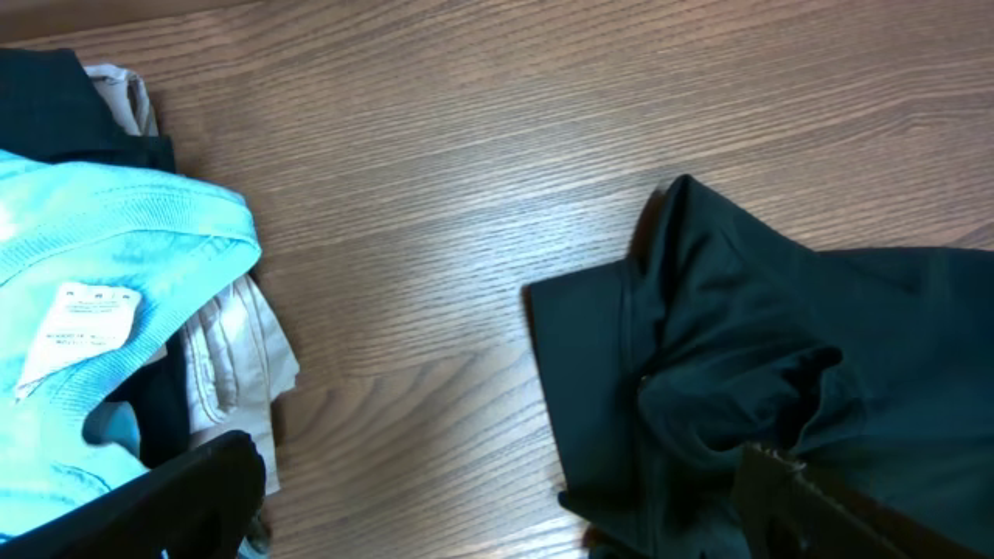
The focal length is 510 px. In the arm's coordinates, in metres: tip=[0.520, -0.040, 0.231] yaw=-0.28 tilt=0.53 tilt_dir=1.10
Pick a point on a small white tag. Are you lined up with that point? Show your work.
Small white tag: pixel (84, 331)
Spot straight below the gripper: (455, 356)
Error right in the picture ≈ -0.142 m
Error up in the picture ≈ 0.020 m
Picture right, in the arm's axes = (cos(yaw), sin(yaw)) = (cos(-0.28), sin(-0.28)) = (0.961, -0.276)
Picture up, in the arm's axes = (-sin(yaw), cos(yaw)) = (0.276, 0.961)
Move = error right × picture right + error up × picture up = -0.142 × (0.961, -0.276) + 0.020 × (0.276, 0.961) = (-0.131, 0.058) m
New position = tip + move = (0.520, -0.040) + (-0.131, 0.058) = (0.389, 0.018) m
Distance to move = √((-0.131)² + 0.058²) = 0.143 m
Lined up (within 0.02 m)? 0.143 ≥ 0.02, so no
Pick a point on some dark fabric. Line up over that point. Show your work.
Dark fabric: pixel (719, 343)
Spot straight below the gripper: (455, 356)
Error right in the picture ≈ 0.176 m
Error up in the picture ≈ 0.010 m
Picture right, in the arm's axes = (cos(yaw), sin(yaw)) = (cos(-0.28), sin(-0.28)) = (0.961, -0.276)
Picture up, in the arm's axes = (-sin(yaw), cos(yaw)) = (0.276, 0.961)
Move = error right × picture right + error up × picture up = 0.176 × (0.961, -0.276) + 0.010 × (0.276, 0.961) = (0.172, -0.039) m
New position = tip + move = (0.520, -0.040) + (0.172, -0.039) = (0.692, -0.079) m
Distance to move = √(0.172² + (-0.039)²) = 0.176 m
Lined up to begin with (within 0.02 m)? 0.176 ≥ 0.02, so no
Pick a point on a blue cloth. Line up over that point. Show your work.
Blue cloth: pixel (143, 230)
Spot straight below the gripper: (455, 356)
Error right in the picture ≈ -0.137 m
Error up in the picture ≈ 0.061 m
Picture right, in the arm's axes = (cos(yaw), sin(yaw)) = (cos(-0.28), sin(-0.28)) = (0.961, -0.276)
Picture up, in the arm's axes = (-sin(yaw), cos(yaw)) = (0.276, 0.961)
Move = error right × picture right + error up × picture up = -0.137 × (0.961, -0.276) + 0.061 × (0.276, 0.961) = (-0.115, 0.096) m
New position = tip + move = (0.520, -0.040) + (-0.115, 0.096) = (0.405, 0.056) m
Distance to move = √((-0.115)² + 0.096²) = 0.150 m
Lined up to begin with (within 0.02 m)? 0.150 ≥ 0.02, so no
